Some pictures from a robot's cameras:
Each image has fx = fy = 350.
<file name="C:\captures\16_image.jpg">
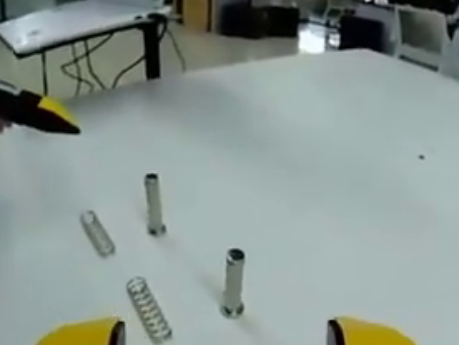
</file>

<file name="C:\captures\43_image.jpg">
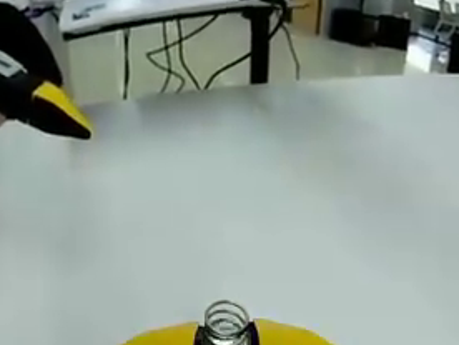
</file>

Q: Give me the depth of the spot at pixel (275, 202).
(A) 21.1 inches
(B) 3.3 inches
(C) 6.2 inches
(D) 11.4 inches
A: (D)
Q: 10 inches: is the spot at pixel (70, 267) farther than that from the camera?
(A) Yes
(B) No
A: (B)
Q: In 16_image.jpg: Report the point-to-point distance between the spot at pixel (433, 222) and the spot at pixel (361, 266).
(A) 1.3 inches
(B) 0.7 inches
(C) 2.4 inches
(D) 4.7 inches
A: (D)
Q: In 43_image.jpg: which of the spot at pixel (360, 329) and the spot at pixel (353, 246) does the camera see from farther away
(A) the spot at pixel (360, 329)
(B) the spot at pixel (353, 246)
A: (B)
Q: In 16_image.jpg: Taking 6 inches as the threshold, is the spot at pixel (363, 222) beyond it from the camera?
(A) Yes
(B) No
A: (A)
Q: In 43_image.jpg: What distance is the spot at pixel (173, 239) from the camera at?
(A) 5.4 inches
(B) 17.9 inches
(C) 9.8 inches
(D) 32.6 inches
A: (C)
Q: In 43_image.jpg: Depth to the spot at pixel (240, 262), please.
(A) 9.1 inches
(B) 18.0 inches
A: (A)
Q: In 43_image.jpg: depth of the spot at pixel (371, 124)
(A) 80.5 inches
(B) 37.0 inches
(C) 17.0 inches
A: (C)
